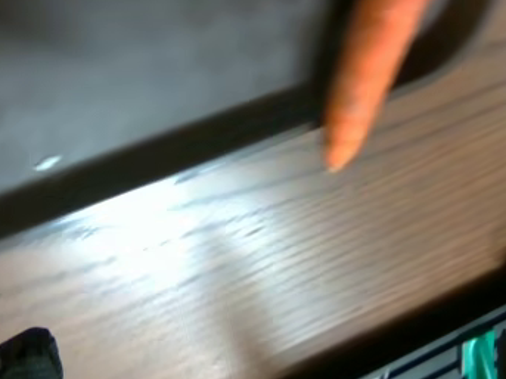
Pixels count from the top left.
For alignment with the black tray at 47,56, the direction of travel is left.
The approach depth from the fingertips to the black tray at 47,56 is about 3.6in.
